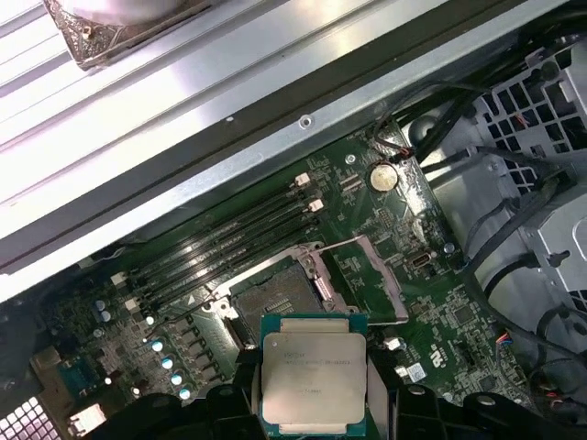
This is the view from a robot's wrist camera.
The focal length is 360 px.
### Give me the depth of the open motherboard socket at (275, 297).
273 mm

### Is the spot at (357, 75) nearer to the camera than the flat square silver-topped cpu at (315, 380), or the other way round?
the spot at (357, 75)

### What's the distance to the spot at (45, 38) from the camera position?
293 mm

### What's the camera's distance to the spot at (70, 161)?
294 mm

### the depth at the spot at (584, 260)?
196 mm

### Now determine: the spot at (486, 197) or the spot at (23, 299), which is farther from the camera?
the spot at (486, 197)

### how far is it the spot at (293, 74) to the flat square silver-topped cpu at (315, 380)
237 mm

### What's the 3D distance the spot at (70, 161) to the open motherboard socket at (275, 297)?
201 mm

